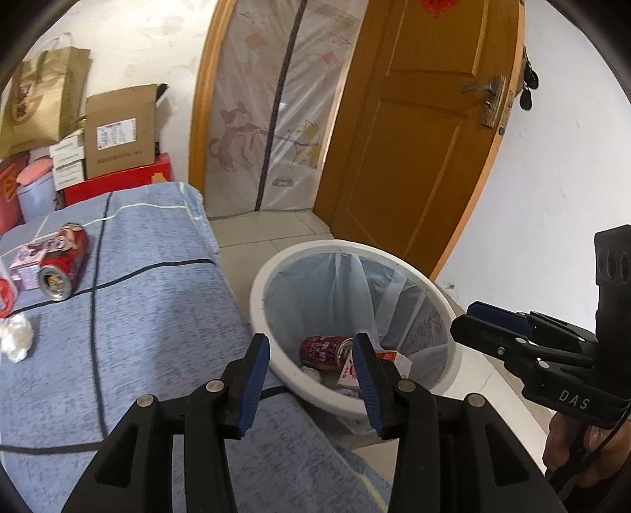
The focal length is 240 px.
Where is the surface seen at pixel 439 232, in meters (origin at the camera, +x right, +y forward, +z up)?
(0.392, 0.673, 0.134)

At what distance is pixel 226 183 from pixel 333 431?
1.307 m

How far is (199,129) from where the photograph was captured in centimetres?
71.0

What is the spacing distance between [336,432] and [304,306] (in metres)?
0.186

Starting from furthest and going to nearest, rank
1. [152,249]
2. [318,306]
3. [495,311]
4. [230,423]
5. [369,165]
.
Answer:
[369,165], [318,306], [152,249], [495,311], [230,423]

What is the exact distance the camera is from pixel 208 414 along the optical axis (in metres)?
0.061

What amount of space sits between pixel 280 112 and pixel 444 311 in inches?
49.37

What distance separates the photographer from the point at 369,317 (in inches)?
14.76

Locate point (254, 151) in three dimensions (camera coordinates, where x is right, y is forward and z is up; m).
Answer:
(-0.313, 1.159, 0.667)

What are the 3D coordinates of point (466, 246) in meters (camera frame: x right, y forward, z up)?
(0.709, 0.956, 0.136)

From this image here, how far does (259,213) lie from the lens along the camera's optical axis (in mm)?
1450

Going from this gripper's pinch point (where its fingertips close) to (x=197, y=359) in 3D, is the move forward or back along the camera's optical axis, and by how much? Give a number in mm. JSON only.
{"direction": "forward", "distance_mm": 30}

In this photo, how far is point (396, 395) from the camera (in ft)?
0.239

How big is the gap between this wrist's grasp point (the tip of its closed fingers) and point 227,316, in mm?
105

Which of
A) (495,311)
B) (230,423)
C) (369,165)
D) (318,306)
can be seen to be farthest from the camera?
(369,165)

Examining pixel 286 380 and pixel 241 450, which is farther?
pixel 286 380

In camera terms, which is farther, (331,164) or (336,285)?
(331,164)

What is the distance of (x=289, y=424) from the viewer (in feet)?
0.472

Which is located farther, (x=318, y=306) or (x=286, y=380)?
(x=318, y=306)

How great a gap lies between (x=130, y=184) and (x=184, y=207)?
454 mm

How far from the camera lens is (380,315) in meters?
0.364

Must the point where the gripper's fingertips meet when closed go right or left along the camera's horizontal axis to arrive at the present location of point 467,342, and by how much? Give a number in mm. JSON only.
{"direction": "right", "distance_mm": 98}

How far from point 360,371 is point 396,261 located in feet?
0.859

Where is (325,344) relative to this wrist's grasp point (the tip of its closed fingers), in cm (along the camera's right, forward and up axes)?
(1.6, 17.7, -5.5)

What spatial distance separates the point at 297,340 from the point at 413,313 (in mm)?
171

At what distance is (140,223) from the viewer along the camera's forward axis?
0.888 ft

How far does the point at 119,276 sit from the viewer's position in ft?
0.648
